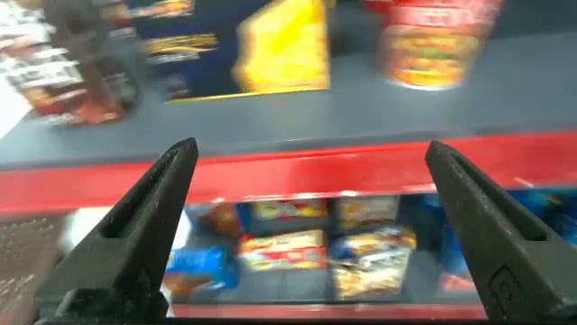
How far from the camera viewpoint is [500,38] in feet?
0.986

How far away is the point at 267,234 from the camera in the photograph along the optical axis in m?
0.605

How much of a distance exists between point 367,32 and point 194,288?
526mm

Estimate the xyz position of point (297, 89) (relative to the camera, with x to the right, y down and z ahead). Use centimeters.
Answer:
(0.9, -6.9, 27.7)

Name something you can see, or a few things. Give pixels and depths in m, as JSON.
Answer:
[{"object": "dark blue box", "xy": [243, 45], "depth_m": 0.248}, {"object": "cup noodle", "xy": [434, 45], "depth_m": 0.223}]

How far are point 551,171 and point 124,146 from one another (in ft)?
1.127

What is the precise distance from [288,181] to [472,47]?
0.174 metres

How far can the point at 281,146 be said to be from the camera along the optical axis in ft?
0.781

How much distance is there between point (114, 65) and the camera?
275 millimetres

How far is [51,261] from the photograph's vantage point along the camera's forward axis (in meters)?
0.273

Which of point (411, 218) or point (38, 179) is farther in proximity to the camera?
point (411, 218)

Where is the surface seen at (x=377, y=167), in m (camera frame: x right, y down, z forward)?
(0.068, 0.002, 0.228)

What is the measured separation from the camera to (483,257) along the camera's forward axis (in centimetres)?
8.7

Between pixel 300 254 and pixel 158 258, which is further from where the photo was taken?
pixel 300 254

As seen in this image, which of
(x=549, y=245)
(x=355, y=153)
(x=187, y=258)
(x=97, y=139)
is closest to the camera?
(x=549, y=245)

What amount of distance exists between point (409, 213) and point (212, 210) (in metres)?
0.397

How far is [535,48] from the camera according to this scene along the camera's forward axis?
28.2cm

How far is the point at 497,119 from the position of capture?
8.87 inches
